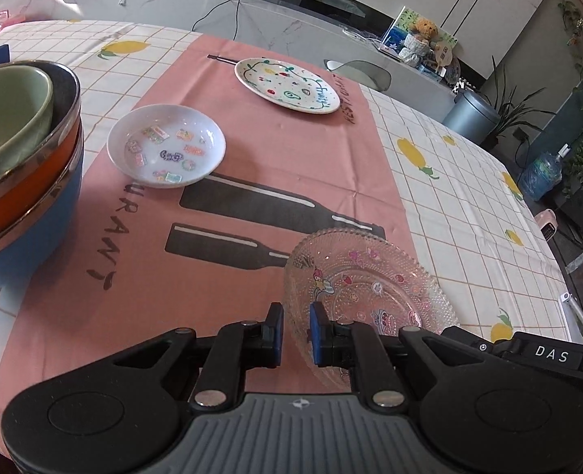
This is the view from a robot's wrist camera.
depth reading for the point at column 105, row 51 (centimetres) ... 30.1
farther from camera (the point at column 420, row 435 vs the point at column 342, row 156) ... point at column 342, row 156
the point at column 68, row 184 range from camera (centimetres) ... 11.4
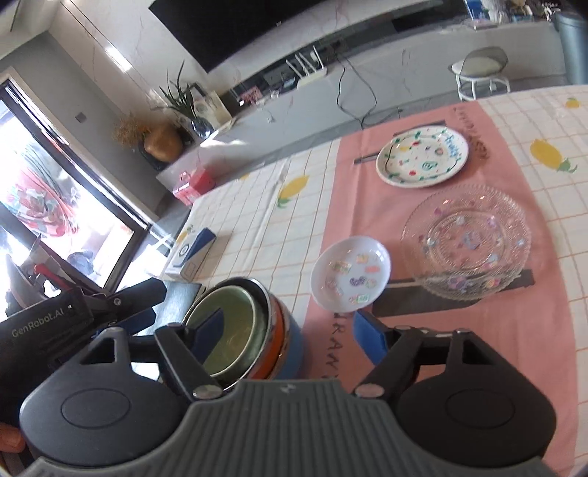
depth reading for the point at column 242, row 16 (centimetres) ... 114.3
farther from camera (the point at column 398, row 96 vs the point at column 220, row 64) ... point at column 220, row 64
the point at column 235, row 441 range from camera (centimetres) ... 4.1
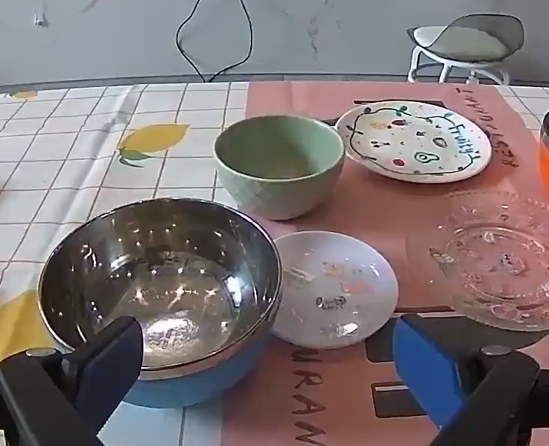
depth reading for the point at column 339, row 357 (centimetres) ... 32.5
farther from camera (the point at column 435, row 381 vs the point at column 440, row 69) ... point at column 440, row 69
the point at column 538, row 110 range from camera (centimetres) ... 58.0
